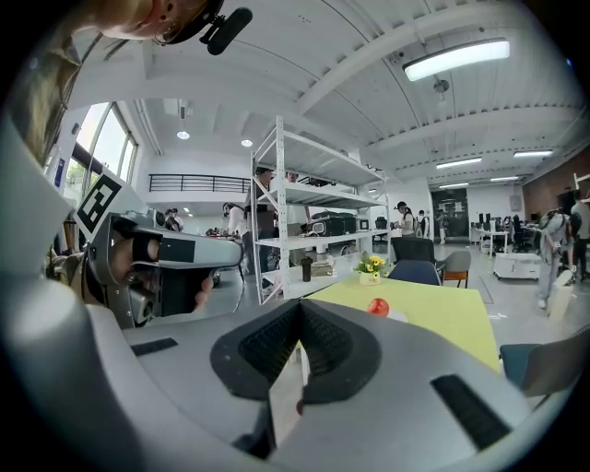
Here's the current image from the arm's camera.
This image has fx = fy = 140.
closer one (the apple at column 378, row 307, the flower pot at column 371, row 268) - The apple
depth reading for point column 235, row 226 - 8.4ft
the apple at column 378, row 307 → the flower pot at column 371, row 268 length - 1.0ft
